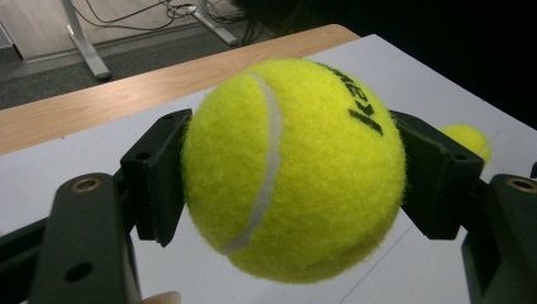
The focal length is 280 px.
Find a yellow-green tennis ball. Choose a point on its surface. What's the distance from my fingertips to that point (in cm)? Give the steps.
Where the fingertips would meet: pixel (280, 140), depth ≈ 10.8 cm
Yellow-green tennis ball: pixel (295, 177), depth ≈ 6.5 cm
Forward = object depth − fingertip depth = 6.5 − 10.8 = -4.3 cm
Right of the fingertips ≈ 0.2 cm
Down from the fingertips ≈ 1.1 cm
Straight-line distance = √(forward² + right² + down²) = √((-4.3)² + 0.2² + 1.1²) = 4.4 cm
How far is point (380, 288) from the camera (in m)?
0.246
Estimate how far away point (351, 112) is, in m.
0.071
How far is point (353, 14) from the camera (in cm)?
130.0
